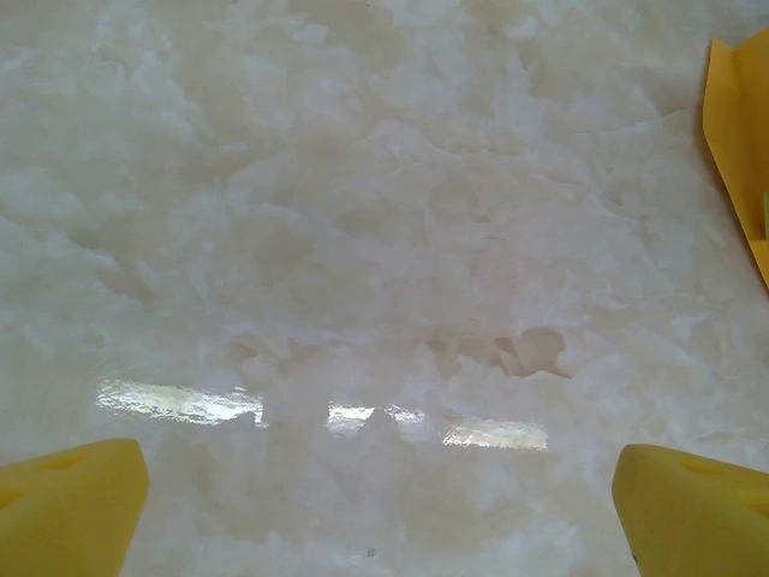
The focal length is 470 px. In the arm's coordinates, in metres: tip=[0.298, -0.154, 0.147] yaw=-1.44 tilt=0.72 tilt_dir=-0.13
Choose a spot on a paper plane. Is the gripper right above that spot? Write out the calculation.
Paper plane: at (739, 132)
Where the gripper would land: (315, 431)
Offset right in the picture ≈ 0.264 m
Offset up in the picture ≈ 0.184 m
Picture right, in the arm's axes = (cos(yaw), sin(yaw)) = (cos(-1.44), sin(-1.44)) = (0.130, -0.991)
Picture up, in the arm's axes = (-sin(yaw), cos(yaw)) = (0.991, 0.130)
Move = offset right × picture right + offset up × picture up = 0.264 × (0.130, -0.991) + 0.184 × (0.991, 0.130) = (0.217, -0.238) m
Goal = tip + move = (0.298, -0.154) + (0.217, -0.238) = (0.515, -0.392) m
Distance to move = √(0.217² + (-0.238)²) = 0.322 m
Lined up (within 0.02 m)? 0.322 ≥ 0.02, so no
